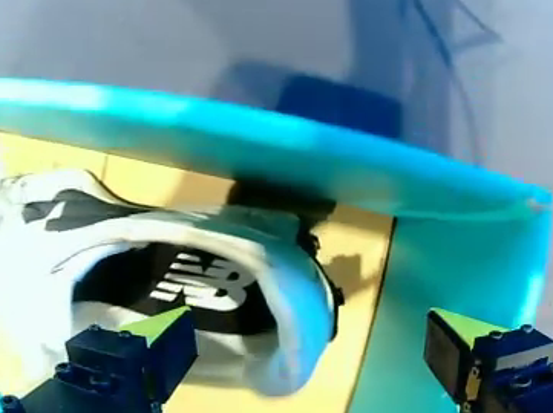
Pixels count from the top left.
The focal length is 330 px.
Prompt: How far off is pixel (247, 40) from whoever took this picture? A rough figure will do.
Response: Approximately 22 cm.

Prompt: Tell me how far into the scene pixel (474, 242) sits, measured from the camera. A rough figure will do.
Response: I'd estimate 12 cm.

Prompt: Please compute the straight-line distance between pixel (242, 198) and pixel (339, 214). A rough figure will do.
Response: approx 7 cm

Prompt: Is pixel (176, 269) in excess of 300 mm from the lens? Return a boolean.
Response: False

